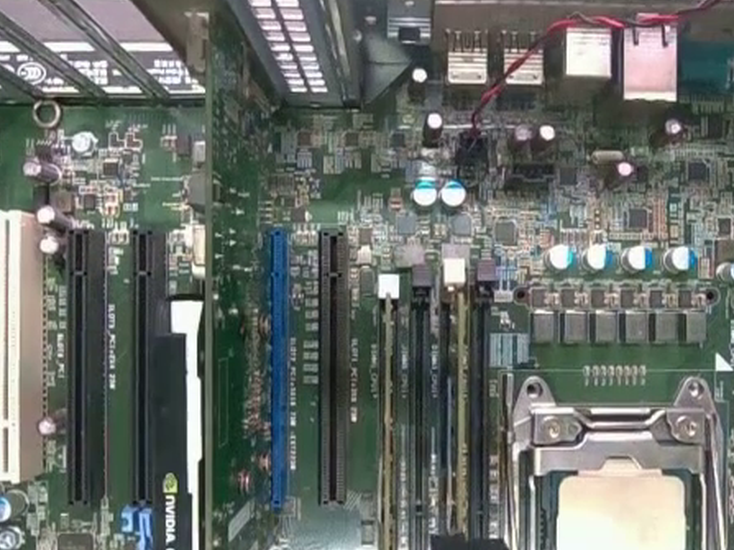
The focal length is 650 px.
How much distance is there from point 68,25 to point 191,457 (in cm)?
11.2

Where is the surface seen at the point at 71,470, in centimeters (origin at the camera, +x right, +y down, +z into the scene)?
(-9.5, 6.3, 21.3)

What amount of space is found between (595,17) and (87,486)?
0.710 feet

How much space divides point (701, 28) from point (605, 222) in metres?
0.066

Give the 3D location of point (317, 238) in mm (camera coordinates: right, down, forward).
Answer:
(-16, -12, 223)

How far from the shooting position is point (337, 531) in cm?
21.5

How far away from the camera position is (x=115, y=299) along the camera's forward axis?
8.88 inches

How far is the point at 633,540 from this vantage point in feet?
0.667

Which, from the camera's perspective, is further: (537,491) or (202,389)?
(537,491)

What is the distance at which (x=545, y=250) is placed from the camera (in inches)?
8.61

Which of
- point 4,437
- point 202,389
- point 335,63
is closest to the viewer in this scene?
point 202,389

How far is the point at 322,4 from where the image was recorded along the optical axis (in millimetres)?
154

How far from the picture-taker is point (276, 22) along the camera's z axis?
16.3 cm

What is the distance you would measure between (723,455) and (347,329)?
5.39 inches

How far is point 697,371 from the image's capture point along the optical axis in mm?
213

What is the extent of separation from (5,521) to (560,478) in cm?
18.6

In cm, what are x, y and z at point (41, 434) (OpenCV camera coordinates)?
(-10.6, 5.3, 22.0)

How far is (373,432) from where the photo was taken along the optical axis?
21.7cm

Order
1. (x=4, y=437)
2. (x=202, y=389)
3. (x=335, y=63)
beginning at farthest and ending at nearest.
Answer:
(x=4, y=437) > (x=335, y=63) > (x=202, y=389)

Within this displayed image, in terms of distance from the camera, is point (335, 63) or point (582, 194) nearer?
point (335, 63)

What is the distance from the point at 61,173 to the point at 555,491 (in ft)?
0.644

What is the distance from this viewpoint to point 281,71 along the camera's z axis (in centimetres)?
19.3

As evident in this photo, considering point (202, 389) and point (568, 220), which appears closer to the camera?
point (202, 389)
